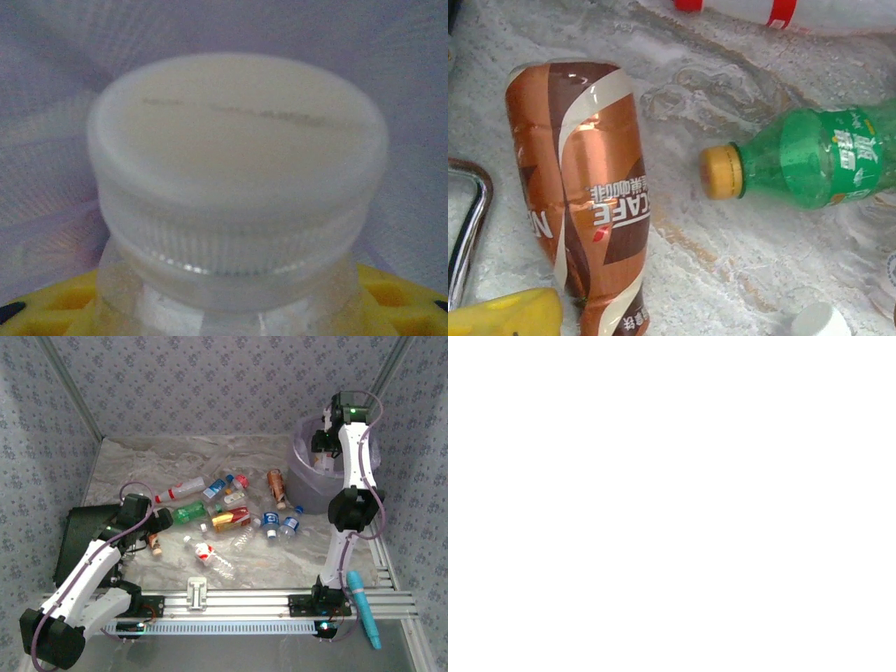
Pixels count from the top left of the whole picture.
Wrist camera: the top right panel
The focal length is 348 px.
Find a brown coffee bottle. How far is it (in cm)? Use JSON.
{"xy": [585, 219], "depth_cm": 15.1}
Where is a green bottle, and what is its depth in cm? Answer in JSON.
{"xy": [832, 153], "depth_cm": 18.2}
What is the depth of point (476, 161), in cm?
19.0
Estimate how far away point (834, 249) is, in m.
0.247
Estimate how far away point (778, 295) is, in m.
0.232
